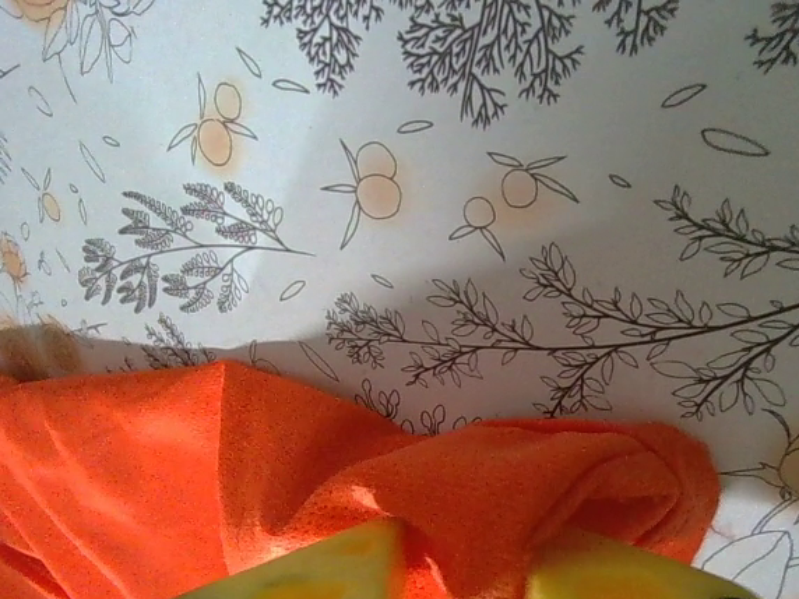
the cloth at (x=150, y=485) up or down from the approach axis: down
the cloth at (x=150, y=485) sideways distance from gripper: 10 cm to the left
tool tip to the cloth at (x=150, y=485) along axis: 7 cm
